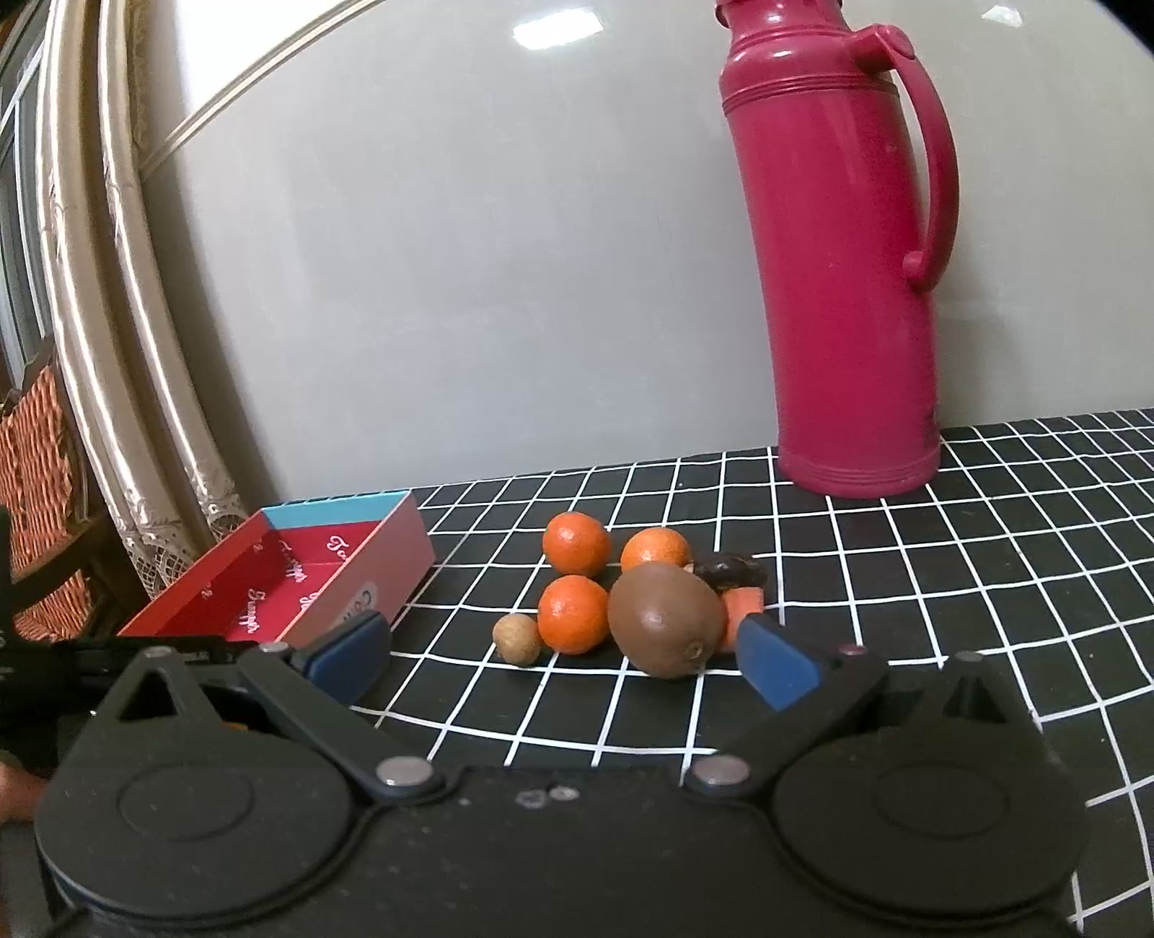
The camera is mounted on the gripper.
Could the robot's hand more easily wrap fully around the small tan fruit at (516, 638) than around the kiwi?
a: no
b: yes
b
Which of the small tan fruit at (516, 638) or the kiwi would leave more free room in a box after being packed?
a: the kiwi
b: the small tan fruit
b
Which way in the image would the pink thermos need to slide to cover the kiwi, left or right?
a: left
b: right
a
Pulling a string tight with the small tan fruit at (516, 638) as the anchor and the pink thermos as the far end, which way does it stretch in the image, left or right?
a: right
b: left
a
